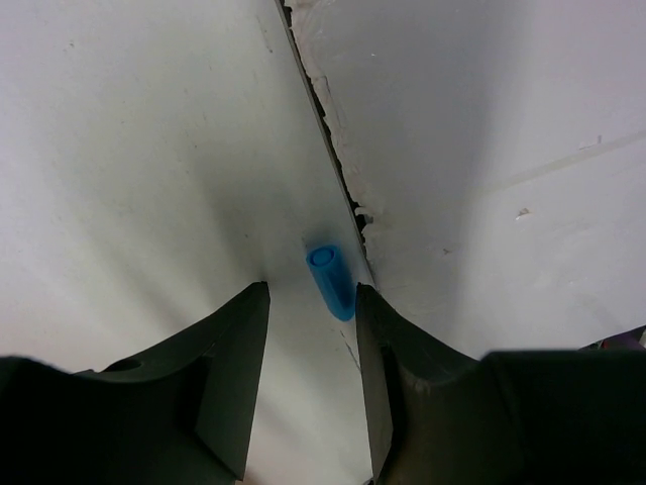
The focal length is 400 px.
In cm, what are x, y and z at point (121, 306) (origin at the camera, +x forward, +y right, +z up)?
(14.8, -7.7, -2.4)

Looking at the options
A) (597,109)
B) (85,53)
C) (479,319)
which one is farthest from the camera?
(479,319)

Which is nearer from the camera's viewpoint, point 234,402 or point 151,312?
point 234,402

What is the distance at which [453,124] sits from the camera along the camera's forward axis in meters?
0.113

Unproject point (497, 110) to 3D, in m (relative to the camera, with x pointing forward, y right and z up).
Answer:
(0.112, 0.048, 0.038)

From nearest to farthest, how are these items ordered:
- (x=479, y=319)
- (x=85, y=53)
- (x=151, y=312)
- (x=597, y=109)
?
(x=85, y=53) → (x=597, y=109) → (x=151, y=312) → (x=479, y=319)

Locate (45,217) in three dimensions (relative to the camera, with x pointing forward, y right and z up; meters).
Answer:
(0.119, -0.086, 0.008)

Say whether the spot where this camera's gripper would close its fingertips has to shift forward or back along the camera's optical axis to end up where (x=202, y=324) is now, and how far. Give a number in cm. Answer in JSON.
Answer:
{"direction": "back", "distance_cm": 4.8}

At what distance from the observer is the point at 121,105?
10.2cm

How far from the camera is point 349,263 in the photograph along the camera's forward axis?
14.9 centimetres

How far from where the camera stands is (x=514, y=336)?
7.43 inches

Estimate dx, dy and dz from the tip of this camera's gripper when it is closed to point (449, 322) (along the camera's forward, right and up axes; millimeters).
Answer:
(25, 61, -17)

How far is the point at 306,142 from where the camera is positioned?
0.115m

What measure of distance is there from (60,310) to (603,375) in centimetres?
16.6

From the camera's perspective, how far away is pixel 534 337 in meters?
0.192

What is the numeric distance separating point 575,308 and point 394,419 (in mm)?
156

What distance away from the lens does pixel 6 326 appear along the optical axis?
146 mm

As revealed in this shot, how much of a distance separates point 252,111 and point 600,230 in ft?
0.442

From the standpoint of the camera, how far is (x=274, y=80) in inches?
4.05

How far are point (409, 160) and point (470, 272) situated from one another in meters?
0.060

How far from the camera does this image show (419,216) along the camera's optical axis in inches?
5.21

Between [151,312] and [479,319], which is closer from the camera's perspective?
[151,312]

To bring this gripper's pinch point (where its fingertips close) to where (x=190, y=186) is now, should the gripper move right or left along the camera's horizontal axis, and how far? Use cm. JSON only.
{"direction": "left", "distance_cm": 3.5}

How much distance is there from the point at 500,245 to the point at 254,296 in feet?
0.299

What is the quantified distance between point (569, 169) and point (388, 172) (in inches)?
2.42

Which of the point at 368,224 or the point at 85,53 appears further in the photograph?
the point at 368,224

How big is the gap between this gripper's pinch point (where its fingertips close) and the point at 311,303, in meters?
0.013
